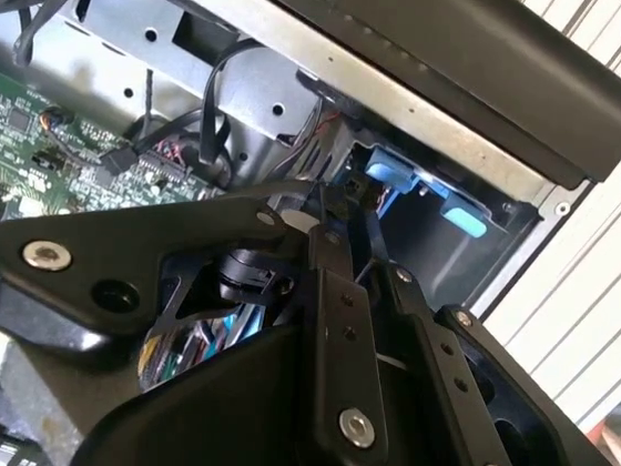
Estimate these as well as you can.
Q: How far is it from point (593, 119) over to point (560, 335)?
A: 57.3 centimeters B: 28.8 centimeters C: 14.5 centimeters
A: B
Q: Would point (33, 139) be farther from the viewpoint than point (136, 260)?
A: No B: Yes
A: B
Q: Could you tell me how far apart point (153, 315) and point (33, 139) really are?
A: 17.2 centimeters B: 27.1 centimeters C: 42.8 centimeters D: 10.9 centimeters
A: B
